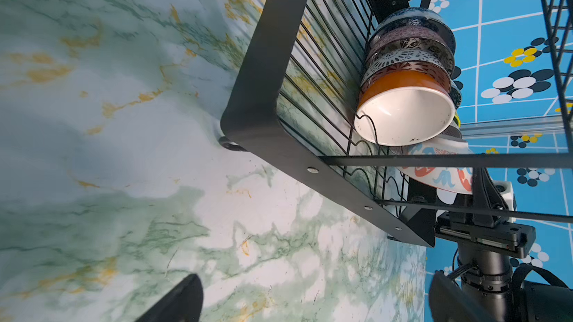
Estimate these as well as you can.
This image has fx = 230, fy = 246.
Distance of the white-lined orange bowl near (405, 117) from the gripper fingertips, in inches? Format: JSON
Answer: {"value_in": 11.4}
